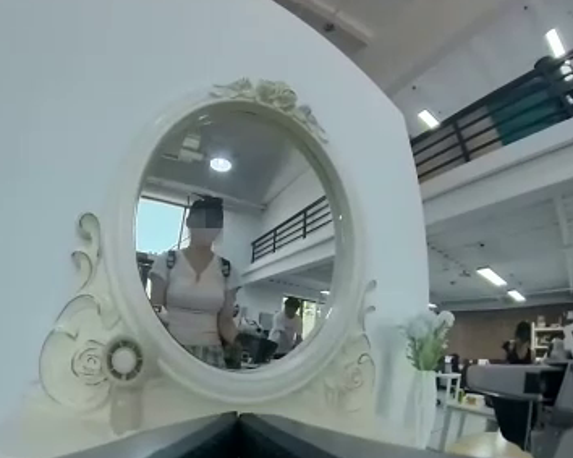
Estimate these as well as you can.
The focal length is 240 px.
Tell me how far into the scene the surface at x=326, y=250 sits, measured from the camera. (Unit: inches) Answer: 24.1in
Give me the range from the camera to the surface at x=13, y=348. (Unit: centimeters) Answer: 19.4cm
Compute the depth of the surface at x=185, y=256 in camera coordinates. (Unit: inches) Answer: 16.9in
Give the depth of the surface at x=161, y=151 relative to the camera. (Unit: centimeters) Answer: 43.4cm
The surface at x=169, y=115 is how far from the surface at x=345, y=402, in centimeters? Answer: 70.5cm
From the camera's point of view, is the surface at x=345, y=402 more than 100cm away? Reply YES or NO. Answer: NO
